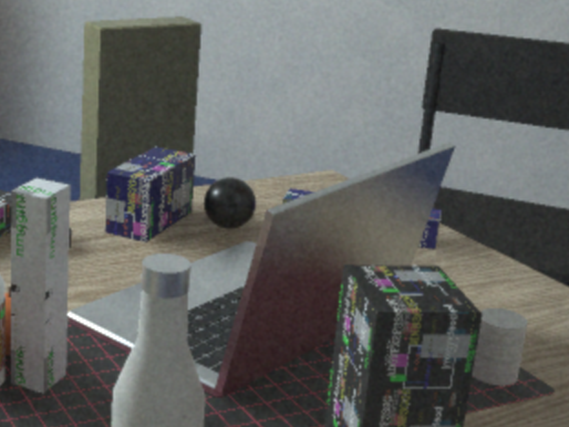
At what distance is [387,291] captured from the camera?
2.461 feet

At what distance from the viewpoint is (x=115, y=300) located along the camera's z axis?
1.087 metres

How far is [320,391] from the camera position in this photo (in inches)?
38.64

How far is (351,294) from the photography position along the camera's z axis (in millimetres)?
770

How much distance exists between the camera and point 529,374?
1.060 metres

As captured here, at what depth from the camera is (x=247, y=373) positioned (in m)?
0.962

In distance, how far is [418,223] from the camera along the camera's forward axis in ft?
3.663

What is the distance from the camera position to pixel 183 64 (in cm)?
239.2
